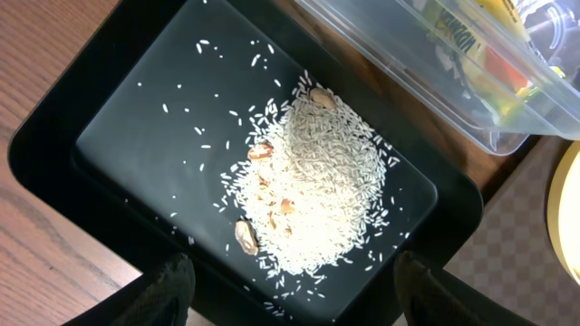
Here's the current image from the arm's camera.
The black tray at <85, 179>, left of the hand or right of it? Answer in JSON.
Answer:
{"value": "left"}
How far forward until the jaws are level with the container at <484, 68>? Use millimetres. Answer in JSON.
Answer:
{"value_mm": 111}
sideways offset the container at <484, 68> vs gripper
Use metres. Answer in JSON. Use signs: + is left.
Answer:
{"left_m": -0.115}
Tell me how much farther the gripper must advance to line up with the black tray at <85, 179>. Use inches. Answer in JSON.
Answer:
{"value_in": 4.7}
